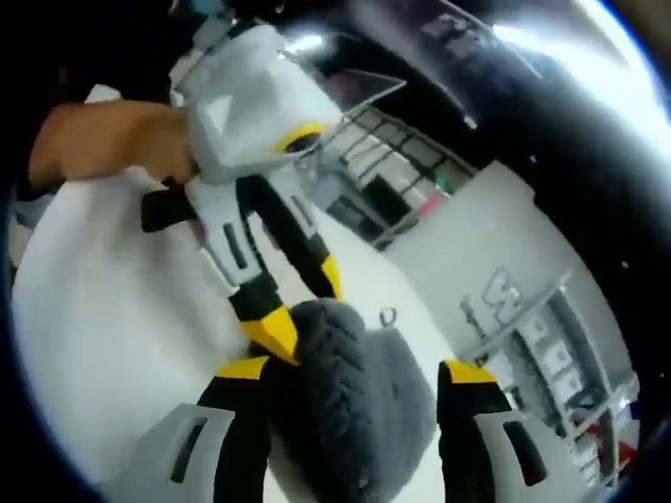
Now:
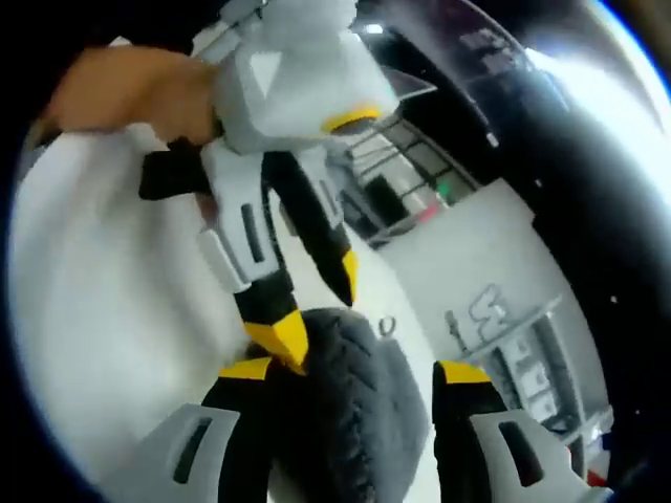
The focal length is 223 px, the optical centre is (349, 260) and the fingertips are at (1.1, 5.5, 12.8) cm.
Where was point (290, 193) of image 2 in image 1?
[267, 211]
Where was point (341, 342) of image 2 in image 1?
[326, 328]
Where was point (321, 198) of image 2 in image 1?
[294, 212]
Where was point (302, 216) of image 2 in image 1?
[280, 231]
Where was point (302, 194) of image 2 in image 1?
[276, 210]
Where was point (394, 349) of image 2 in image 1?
[395, 338]
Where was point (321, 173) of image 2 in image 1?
[293, 188]
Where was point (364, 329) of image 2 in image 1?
[349, 316]
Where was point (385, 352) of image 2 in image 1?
[384, 341]
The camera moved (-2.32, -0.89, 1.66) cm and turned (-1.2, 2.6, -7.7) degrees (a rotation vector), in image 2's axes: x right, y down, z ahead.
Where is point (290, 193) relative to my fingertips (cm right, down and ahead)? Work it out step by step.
Same point in image 1: (267, 211)
Lens distortion: too large to triangulate
Estimated depth: about 13.5 cm
Right of the camera: about -3.8 cm
Down from the camera: about -4.3 cm
Offset = (right, down, depth) - fingertips = (-3.8, -4.3, 13.5) - (1.1, 5.5, 12.8) = (-4.9, -9.8, 0.7) cm
Would the fingertips close on that exact spot? no
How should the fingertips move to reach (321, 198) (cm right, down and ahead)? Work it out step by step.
Same point in image 1: (294, 212)
Lens distortion: small
Corrected for the turn = (294, 212) rotated by (1.2, -2.6, 7.7) degrees = (290, 199)
Parallax in x = 290 - 321 = -31 px
Pixels from centre = 290 - 349 = -59 px
Depth = (focal length * move right - pixels from centre * move ahead) / parallax = (223 * (-2.32) - (-59) * 1.66) / (-31) = (-517.36 - (-97.94)) / (-31) = -419.42 / (-31) = 13.5 cm
Right of the camera: about -1.8 cm
Down from the camera: about -3.9 cm
Offset = (right, down, depth) - fingertips = (-1.8, -3.9, 13.5) - (1.1, 5.5, 12.8) = (-2.9, -9.4, 0.7) cm
Would the fingertips close on that exact spot? no
